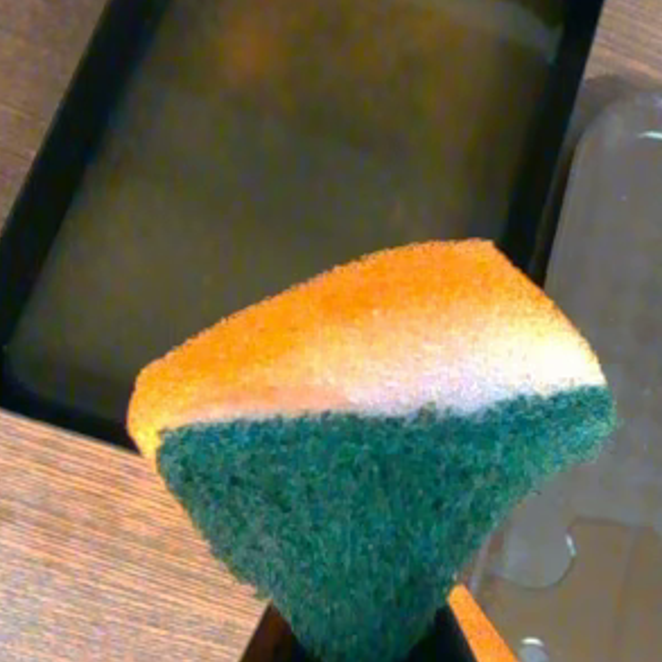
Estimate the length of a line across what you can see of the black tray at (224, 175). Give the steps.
Real size ≈ 20.3 cm
Edges: (55, 116), (551, 224)
Size in pixels = √((551 − 55)² + (224 − 116)²) = 508 px
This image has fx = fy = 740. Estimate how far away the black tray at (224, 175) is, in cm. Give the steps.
Depth = focal length × real size / size in pixels = 740 × 20.3 / 508 = 29.6 cm
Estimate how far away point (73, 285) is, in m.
0.296
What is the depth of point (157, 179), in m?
0.309
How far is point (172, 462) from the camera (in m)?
0.065
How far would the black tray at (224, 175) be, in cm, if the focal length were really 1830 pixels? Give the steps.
Depth = focal length × real size / size in pixels = 1830 × 20.3 / 508 = 73.1 cm
